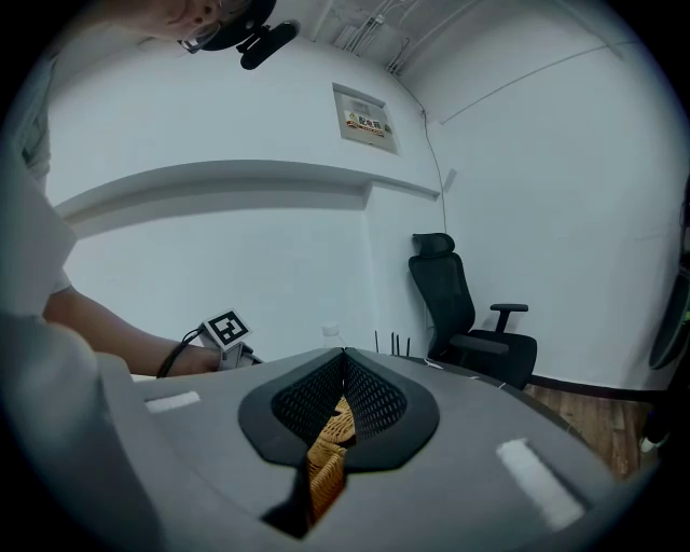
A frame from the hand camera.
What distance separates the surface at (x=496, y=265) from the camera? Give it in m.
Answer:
0.898 metres
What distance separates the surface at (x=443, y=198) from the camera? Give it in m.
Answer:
1.134 metres
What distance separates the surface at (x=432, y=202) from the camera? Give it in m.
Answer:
1.112 metres
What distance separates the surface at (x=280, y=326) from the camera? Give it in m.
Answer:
0.708 metres
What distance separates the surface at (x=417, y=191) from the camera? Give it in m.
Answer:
1.025 metres
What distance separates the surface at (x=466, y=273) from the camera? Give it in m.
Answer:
1.102 metres
